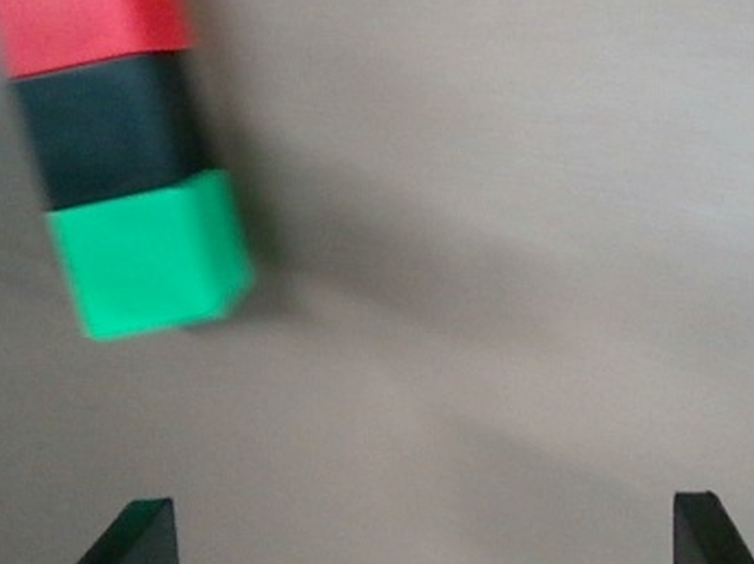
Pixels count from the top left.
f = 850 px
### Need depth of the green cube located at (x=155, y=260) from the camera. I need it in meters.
I'd say 0.220 meters.

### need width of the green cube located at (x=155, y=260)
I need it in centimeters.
About 4.7 centimeters.

